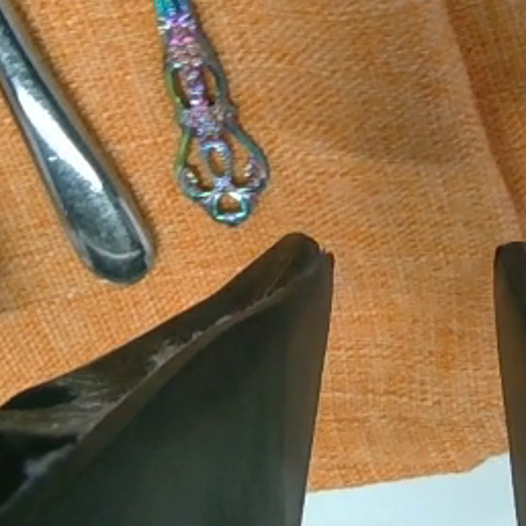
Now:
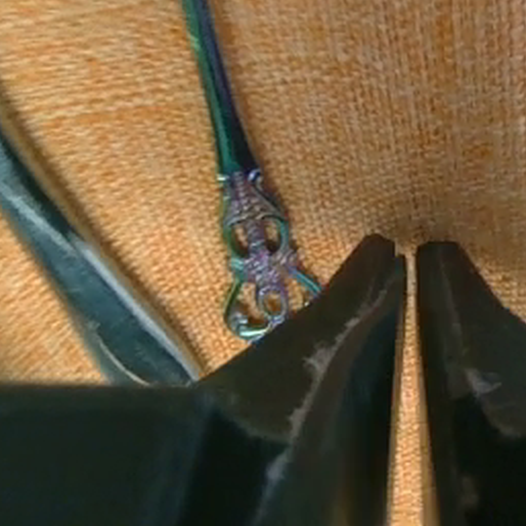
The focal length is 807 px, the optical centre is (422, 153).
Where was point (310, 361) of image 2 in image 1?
on the gripper
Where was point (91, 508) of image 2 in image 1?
on the gripper
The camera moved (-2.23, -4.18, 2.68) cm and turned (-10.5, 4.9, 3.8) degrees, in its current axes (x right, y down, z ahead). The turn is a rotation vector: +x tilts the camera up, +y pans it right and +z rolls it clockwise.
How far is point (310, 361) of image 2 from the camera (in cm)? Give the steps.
Match in image 1: it moves with the camera, so can't triangulate
Depth by eye ≈ 8.6 cm
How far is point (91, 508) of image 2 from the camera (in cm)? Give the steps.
Match in image 1: it moves with the camera, so can't triangulate
Depth by eye ≈ 3.0 cm
